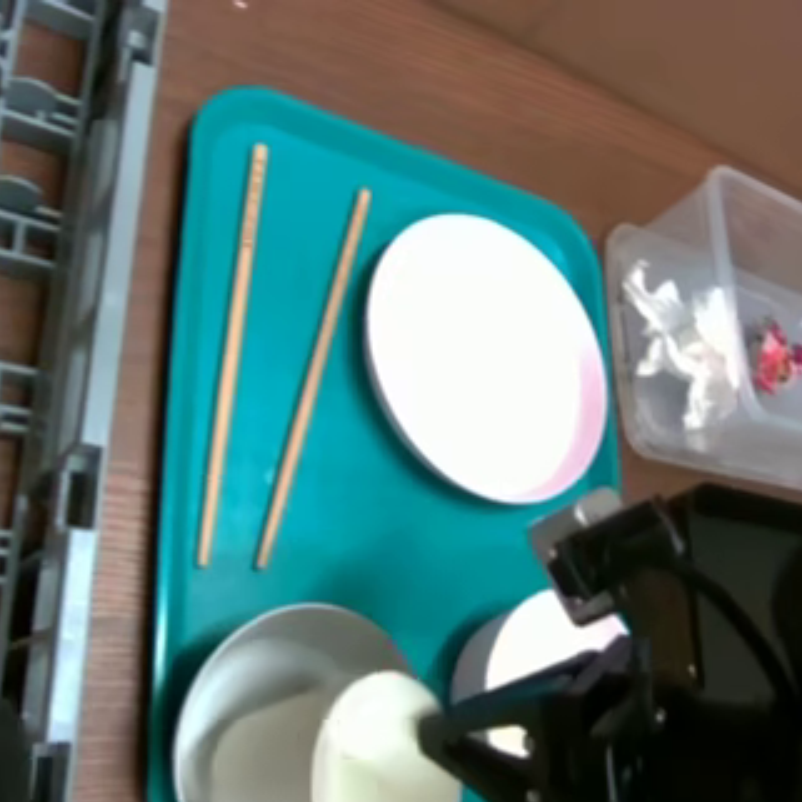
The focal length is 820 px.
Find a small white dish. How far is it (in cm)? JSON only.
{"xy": [485, 366], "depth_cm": 51.4}
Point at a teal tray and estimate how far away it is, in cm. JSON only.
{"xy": [403, 550], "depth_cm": 45.1}
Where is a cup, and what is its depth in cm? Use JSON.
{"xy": [336, 800], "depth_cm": 30.1}
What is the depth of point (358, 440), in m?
0.453
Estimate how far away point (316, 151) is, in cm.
48.7
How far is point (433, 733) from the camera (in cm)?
32.6
